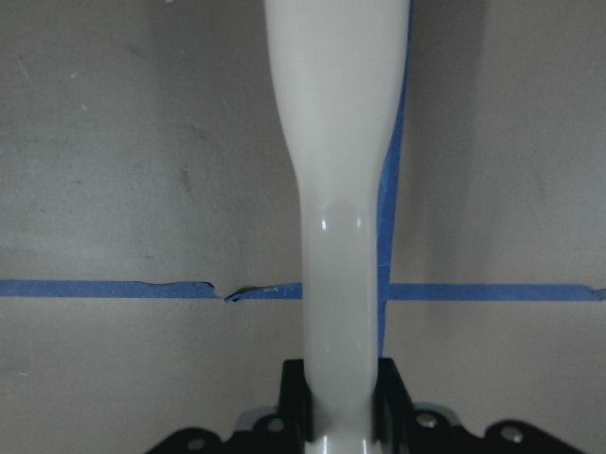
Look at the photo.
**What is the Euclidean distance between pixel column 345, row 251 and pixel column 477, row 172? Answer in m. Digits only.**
0.096

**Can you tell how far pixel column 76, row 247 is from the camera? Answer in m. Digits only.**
0.216

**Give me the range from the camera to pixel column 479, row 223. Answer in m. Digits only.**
0.207

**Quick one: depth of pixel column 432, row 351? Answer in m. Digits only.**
0.237

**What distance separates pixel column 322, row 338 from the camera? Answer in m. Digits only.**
0.137

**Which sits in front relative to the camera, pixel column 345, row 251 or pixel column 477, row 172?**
pixel column 345, row 251

